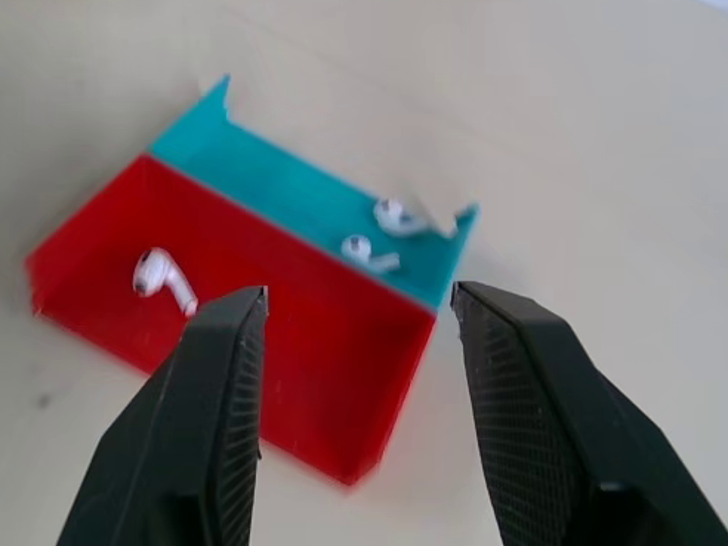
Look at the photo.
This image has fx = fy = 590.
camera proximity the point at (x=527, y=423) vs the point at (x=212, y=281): The point at (x=527, y=423)
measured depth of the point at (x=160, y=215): 267 millimeters
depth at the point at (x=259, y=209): 290 millimeters
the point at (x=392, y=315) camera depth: 255 millimeters
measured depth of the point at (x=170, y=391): 67 millimeters
